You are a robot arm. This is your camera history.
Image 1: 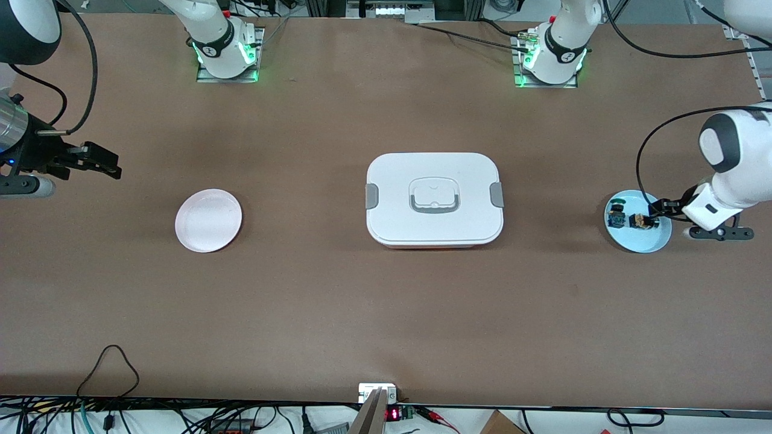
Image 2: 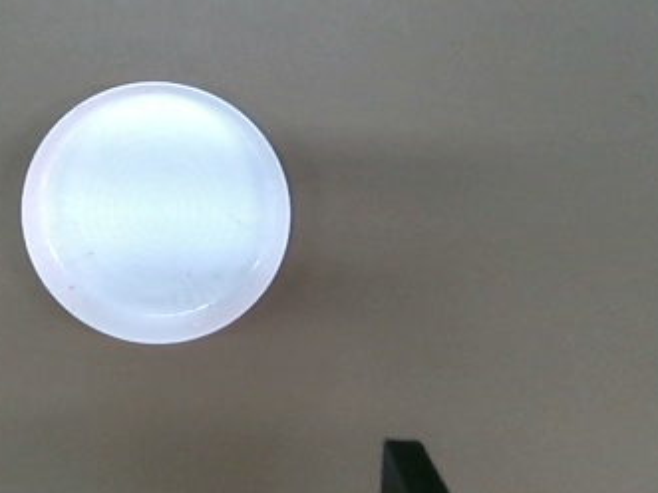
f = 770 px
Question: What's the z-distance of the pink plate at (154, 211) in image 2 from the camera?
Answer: The camera is 52.8 cm from the pink plate at (154, 211) in image 2.

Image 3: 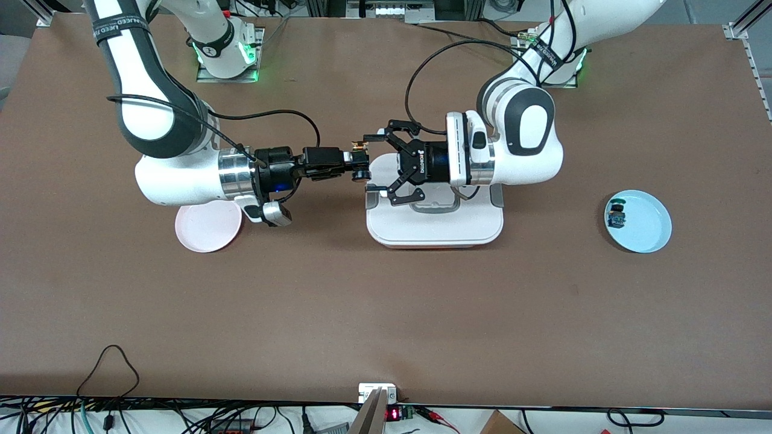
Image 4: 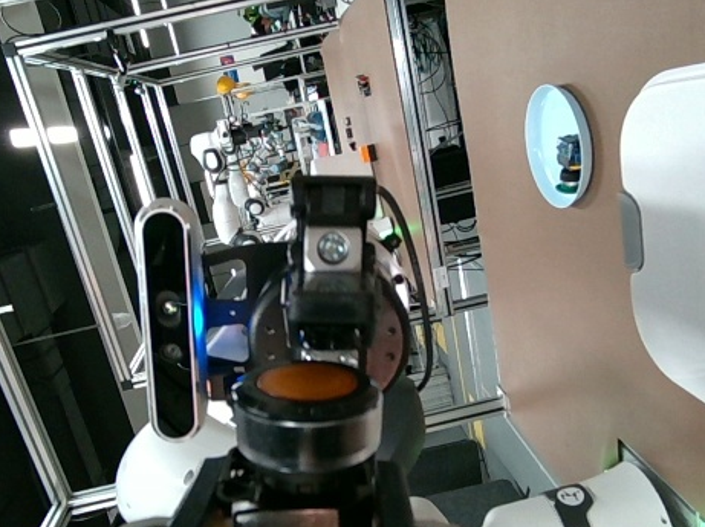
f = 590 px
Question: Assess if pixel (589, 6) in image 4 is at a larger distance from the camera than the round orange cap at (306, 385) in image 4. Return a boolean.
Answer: true

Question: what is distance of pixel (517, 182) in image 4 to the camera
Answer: 112.0 cm from the camera.

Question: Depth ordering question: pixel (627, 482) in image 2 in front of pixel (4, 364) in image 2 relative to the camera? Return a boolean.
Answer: false

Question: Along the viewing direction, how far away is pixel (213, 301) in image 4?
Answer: Roughly 35.9 cm.

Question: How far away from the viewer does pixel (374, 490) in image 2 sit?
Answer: Pixel (374, 490) in image 2 sits about 61.1 cm away.

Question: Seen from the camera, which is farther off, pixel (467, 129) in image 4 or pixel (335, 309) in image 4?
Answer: Pixel (467, 129) in image 4, by depth.

